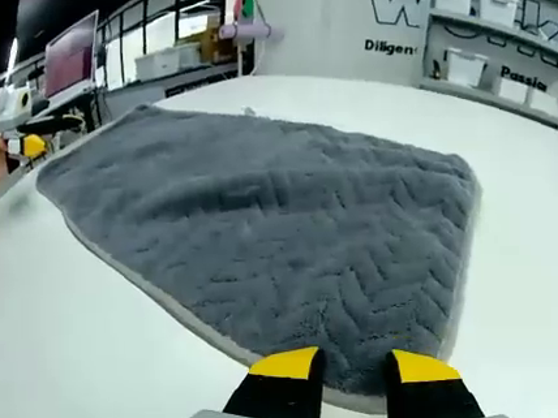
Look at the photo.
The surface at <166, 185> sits 264 mm from the camera.
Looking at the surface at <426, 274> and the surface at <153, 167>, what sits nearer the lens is the surface at <426, 274>.
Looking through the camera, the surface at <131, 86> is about 2188 mm away.
